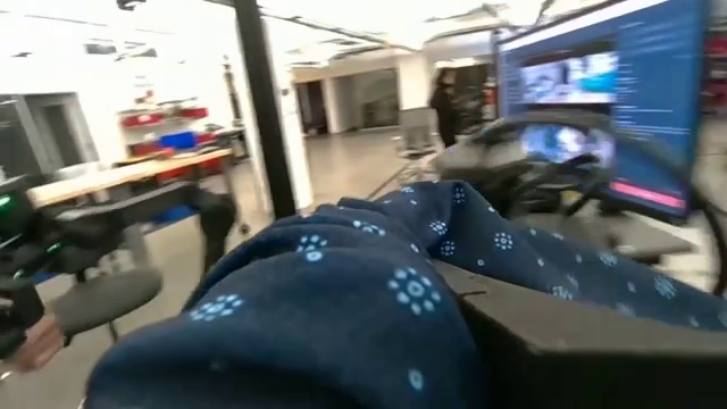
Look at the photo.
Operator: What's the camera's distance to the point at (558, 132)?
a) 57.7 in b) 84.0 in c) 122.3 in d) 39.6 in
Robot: d
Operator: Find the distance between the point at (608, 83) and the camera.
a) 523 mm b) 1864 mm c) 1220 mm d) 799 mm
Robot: d
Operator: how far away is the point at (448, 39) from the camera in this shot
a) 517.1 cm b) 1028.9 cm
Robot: a
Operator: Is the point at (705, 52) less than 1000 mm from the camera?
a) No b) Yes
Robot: b
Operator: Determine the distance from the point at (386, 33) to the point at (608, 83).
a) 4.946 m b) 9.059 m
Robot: a
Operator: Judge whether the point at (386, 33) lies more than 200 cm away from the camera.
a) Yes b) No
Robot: a
